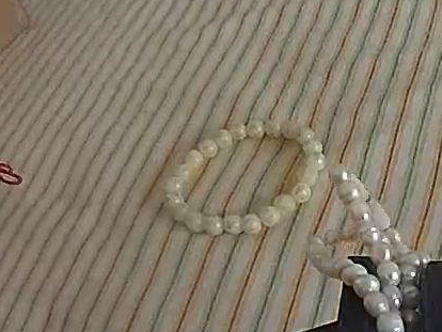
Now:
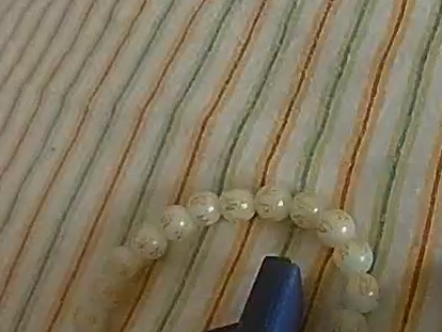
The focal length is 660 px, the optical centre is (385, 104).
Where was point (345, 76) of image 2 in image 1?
[312, 73]
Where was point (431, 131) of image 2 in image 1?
[355, 96]
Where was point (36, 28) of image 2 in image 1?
[128, 51]
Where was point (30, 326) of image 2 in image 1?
[134, 196]
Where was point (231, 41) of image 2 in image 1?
[251, 58]
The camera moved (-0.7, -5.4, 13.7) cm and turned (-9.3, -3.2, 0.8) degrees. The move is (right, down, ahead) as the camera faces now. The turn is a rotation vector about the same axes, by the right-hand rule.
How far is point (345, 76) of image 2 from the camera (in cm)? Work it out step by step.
Match in image 1: (312, 73)
Lens distortion: small
Without the rotation = (312, 73) rotated by (9.3, 3.2, -0.8) degrees = (347, -35)
Disparity in y = -35 − 76 = -111 px
Pixels from centre = -35 − 104 = -139 px
Depth = (focal length × move down − pixels from centre × move ahead) ÷ disparity = (660 × (-5.4) − (-139) × 13.7) ÷ (-111) = (-3564 − (-1904.3)) ÷ (-111) = -1659.7 ÷ (-111) = 15.0 cm
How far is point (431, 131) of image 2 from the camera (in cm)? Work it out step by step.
Match in image 1: (355, 96)
Lens distortion: small
Without the rotation = (355, 96) rotated by (9.3, 3.2, -0.8) degrees = (391, -12)
Disparity in y = -12 − 131 = -143 px
Pixels from centre = -12 − 104 = -116 px
Depth = (focal length × move down − pixels from centre × move ahead) ÷ disparity = (660 × (-5.4) − (-116) × 13.7) ÷ (-143) = (-3564 − (-1589.2)) ÷ (-143) = -1974.8 ÷ (-143) = 13.8 cm
